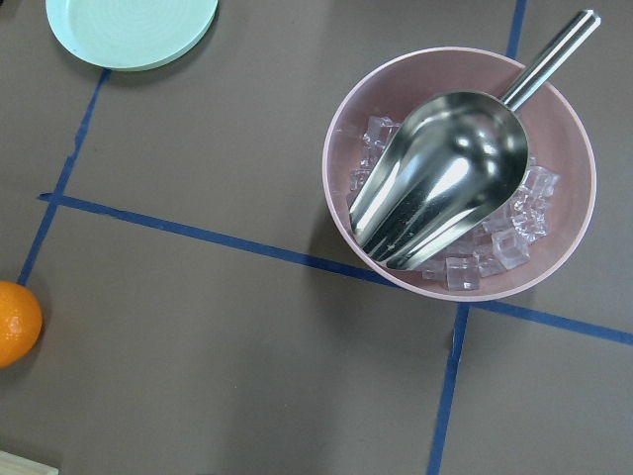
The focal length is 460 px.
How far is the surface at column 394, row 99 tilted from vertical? approx. 20°
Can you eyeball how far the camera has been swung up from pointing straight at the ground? approx. 13°
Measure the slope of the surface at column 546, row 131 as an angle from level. approx. 64°
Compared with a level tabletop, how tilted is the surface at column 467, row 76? approx. 69°
